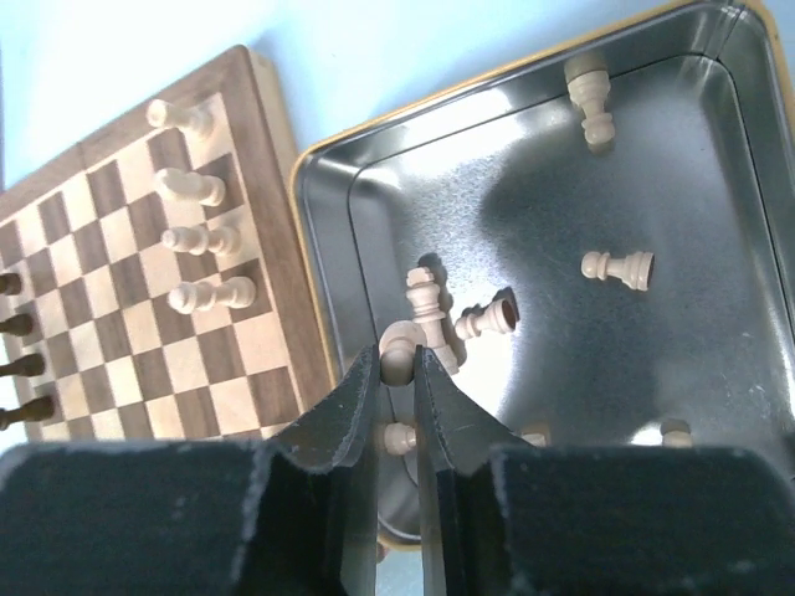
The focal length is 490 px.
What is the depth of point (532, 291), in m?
0.227
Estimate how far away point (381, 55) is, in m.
0.252
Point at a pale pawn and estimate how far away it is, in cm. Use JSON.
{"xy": [175, 185], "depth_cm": 24.1}
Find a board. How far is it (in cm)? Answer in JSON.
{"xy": [139, 369], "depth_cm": 30.9}
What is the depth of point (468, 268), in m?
0.238
